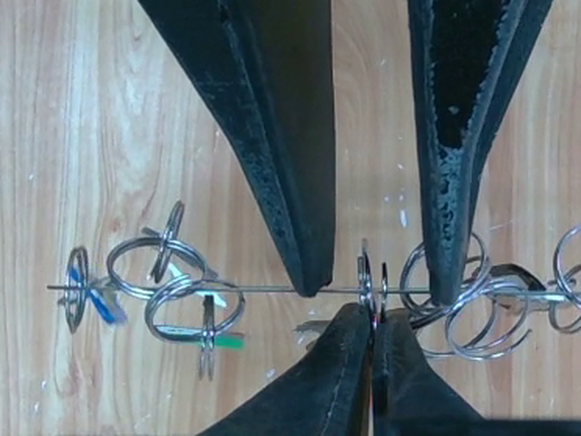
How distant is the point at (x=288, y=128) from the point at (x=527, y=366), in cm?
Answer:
27.6 centimetres
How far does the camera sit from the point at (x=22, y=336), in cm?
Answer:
31.6 centimetres
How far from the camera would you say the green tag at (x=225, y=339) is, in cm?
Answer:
32.2 centimetres
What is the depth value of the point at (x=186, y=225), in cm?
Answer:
32.7 centimetres
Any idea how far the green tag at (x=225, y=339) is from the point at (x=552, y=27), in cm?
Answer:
24.1 centimetres
